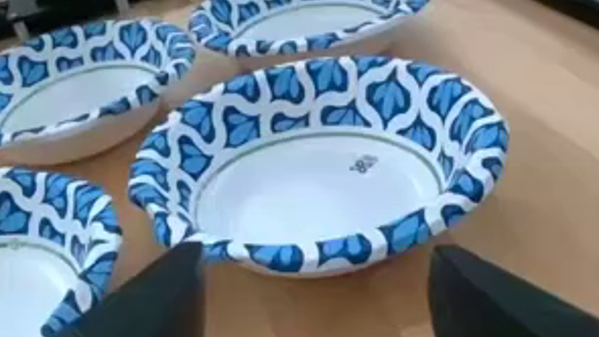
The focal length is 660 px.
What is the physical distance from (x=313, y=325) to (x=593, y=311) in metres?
0.115

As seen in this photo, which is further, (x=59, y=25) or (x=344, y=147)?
(x=59, y=25)

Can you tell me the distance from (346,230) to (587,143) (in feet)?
0.490

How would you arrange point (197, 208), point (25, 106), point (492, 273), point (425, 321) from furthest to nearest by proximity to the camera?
point (25, 106)
point (197, 208)
point (425, 321)
point (492, 273)

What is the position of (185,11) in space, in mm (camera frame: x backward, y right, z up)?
(-664, -116, 160)

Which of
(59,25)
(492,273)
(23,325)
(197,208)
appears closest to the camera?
(492,273)

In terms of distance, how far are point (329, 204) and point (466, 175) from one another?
0.090 meters

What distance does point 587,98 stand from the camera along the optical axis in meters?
0.410

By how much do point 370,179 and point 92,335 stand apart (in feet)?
0.978

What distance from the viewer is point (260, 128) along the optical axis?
390mm

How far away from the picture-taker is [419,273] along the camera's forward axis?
1.004 feet

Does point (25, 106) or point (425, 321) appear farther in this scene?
point (25, 106)

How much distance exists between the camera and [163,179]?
337mm

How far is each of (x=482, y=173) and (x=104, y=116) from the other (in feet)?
0.744

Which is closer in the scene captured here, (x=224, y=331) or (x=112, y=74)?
(x=224, y=331)

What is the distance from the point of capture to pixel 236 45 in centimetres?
46.0

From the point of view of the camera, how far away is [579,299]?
279 millimetres

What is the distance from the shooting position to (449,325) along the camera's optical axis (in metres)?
0.099

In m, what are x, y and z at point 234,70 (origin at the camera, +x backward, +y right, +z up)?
(-0.521, -0.052, 0.078)

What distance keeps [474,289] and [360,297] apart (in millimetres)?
212

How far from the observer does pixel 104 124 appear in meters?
0.397

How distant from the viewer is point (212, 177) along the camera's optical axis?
0.368m

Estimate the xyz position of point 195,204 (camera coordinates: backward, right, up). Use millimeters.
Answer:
(-353, -56, -19)
